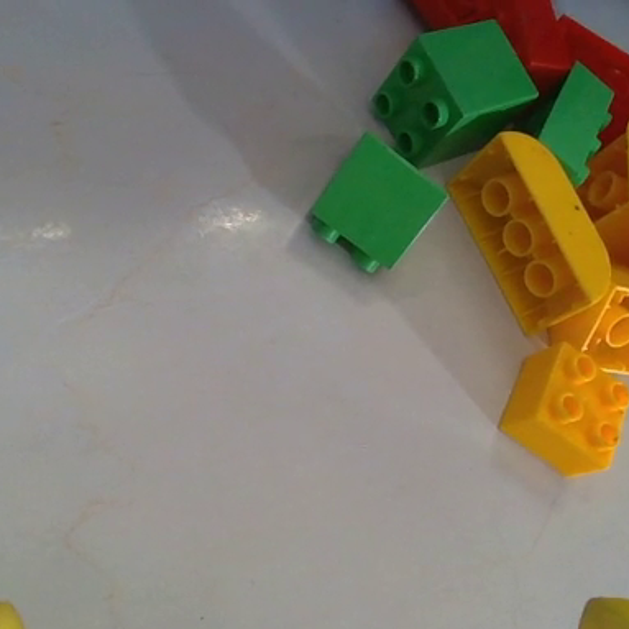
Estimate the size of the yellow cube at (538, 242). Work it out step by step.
Physical size ≈ 6.3 cm
Edges: (488, 146), (576, 313)
Size in the image = √((576 − 488)² + (313 − 146)²) = 189 px
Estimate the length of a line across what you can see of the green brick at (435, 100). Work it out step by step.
Physical size ≈ 4.9 cm
Edges: (390, 129), (514, 52)
Size in the image = √((514 − 390)² + (129 − 52)²) = 146 px
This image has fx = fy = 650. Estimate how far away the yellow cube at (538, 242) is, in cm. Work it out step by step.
Depth = focal length × physical size ÷ size in the image = 650 × 6.3 ÷ 189 = 21.7 cm
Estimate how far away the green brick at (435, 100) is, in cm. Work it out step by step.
Depth = focal length × physical size ÷ size in the image = 650 × 4.9 ÷ 146 = 21.8 cm
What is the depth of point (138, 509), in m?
0.17
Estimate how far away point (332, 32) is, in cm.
23.7
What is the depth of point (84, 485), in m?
0.16
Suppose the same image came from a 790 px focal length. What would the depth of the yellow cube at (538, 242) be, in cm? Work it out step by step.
Depth = focal length × physical size ÷ size in the image = 790 × 6.3 ÷ 189 = 26.3 cm
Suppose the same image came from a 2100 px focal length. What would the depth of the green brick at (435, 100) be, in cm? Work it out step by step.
Depth = focal length × physical size ÷ size in the image = 2100 × 4.9 ÷ 146 = 70.5 cm
